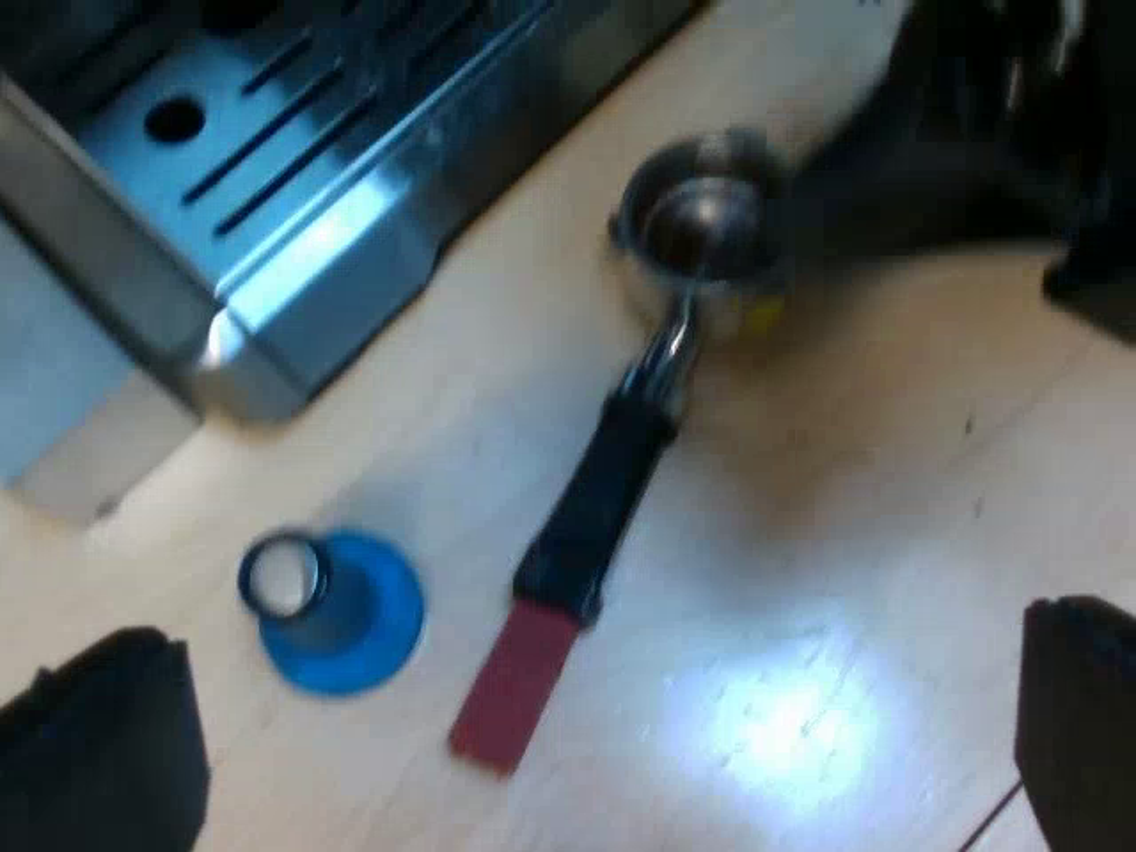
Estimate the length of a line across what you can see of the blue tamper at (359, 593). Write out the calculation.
Actual span ≈ 5.0 cm
Opposite edges: (260, 638), (416, 569)
Apparent span = √((416 - 260)² + (638 - 569)²) = 171 px
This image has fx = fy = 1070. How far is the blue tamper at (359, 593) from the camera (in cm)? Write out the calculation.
Distance = focal length × actual span / apparent span = 1070 × 5.0 / 171 = 31.3 cm
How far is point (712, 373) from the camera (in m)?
0.36
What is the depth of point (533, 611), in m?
0.32
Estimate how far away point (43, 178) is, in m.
0.34
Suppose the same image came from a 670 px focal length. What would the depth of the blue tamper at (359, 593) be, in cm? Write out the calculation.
Distance = focal length × actual span / apparent span = 670 × 5.0 / 171 = 19.6 cm
